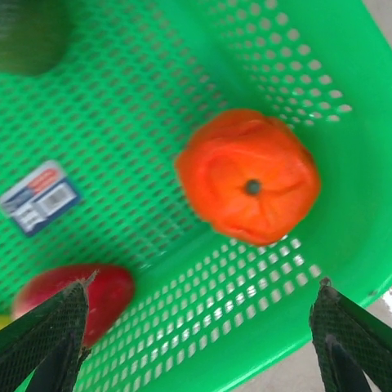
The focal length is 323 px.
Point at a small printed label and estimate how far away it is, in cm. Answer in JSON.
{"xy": [38, 196], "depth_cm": 22.3}
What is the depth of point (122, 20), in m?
0.20
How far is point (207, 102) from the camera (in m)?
0.21
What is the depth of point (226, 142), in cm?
14.8
